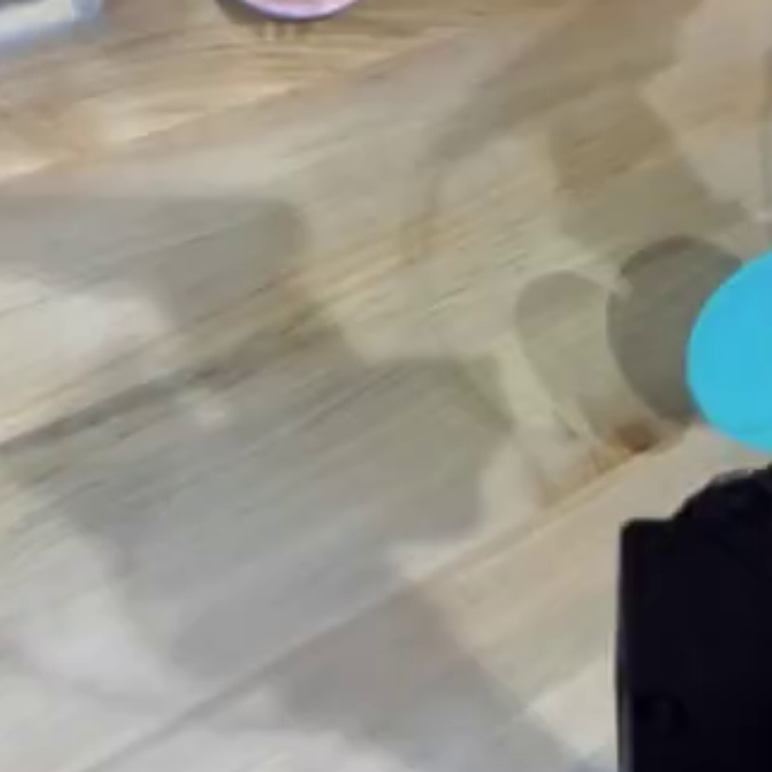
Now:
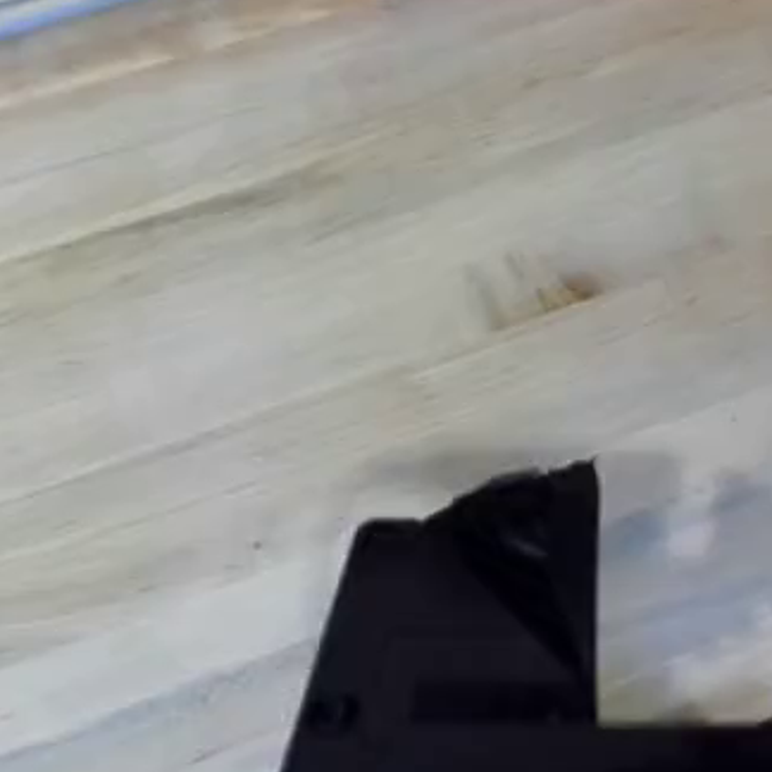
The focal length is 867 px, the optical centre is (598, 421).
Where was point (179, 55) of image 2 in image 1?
[63, 160]
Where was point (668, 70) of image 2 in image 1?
[714, 160]
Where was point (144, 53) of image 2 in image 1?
[0, 158]
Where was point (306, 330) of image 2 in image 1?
[316, 544]
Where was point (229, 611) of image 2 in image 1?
out of view
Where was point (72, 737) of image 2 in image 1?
out of view
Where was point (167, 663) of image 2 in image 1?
out of view
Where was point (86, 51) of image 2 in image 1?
out of view
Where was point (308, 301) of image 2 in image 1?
[314, 506]
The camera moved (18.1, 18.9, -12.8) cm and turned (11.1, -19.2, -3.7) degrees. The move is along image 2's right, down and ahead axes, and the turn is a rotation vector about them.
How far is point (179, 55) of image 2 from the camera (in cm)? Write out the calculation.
Match in image 1: (63, 160)
Lens distortion: small
With the camera's turn undone = (63, 160) rotated by (-11.1, 19.2, 3.7) degrees = (428, 337)
Parallax in y = 337 - 55 = 282 px
Pixels from centre = 337 - 421 = -84 px
Depth = (focal length * move down - pixels from centre * move ahead) / parallax = (867 * 18.9 - (-84) * (-12.8)) / 282 = (16386.3 - 1075.2) / 282 = 15311.1 / 282 = 54.3 cm
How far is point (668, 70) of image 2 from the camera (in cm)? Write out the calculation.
Match in image 1: (714, 160)
Lens distortion: small
With the camera's turn undone = (714, 160) rotated by (-11.1, 19.2, 3.7) degrees = (1038, 336)
Parallax in x = 1038 - 668 = 370 px
Pixels from centre = 1038 - 598 = 440 px
Depth = (focal length * move right - pixels from centre * move ahead) / parallax = (867 * 18.1 - 440 * (-12.8)) / 370 = (15692.7 - (-5632)) / 370 = 21324.7 / 370 = 57.6 cm
